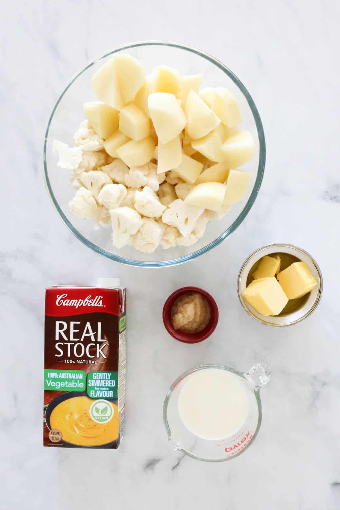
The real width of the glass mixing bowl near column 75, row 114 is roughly 24.9 cm.
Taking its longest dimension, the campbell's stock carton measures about 18.9 cm.
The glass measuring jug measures 12.1 cm across.
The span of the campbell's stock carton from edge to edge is 9.4 cm.
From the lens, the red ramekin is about 75.3 cm away.
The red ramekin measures 7.0 cm across.
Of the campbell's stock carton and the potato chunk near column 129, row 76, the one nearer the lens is the potato chunk.
